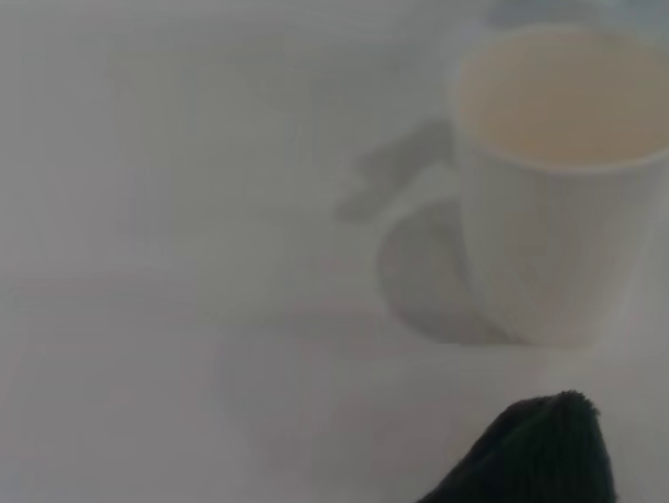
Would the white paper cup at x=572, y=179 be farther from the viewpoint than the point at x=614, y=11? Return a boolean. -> False
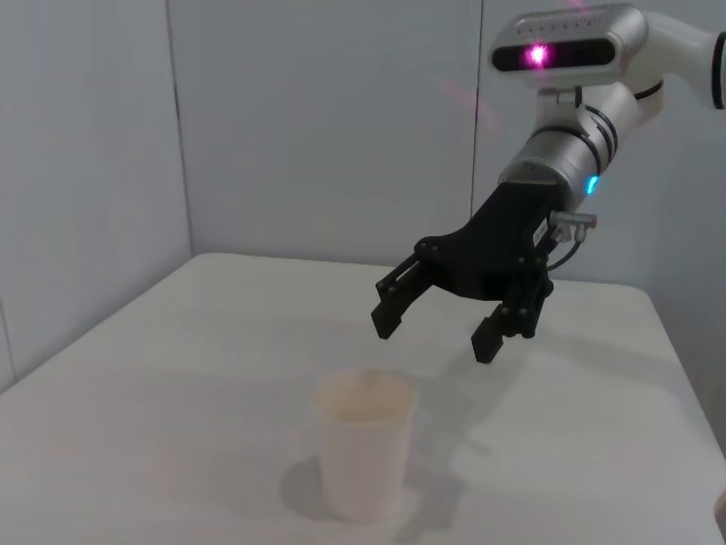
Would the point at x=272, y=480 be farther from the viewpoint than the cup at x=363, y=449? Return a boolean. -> True
